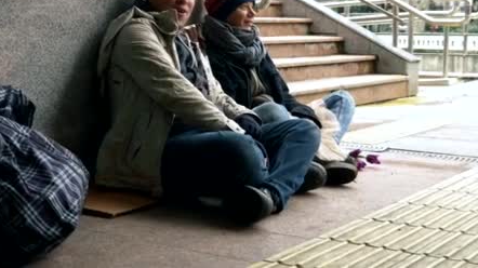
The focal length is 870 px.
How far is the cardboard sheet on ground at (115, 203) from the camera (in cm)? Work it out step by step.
Opposite edges: (87, 192), (155, 203)
Real size ≈ 33.3 cm
Size in the image = √((155 - 87)² + (203 - 192)²) = 69 px
Distance from the camera = focal length × real size / size in the image = 870 × 33.3 / 69 = 419.9 cm
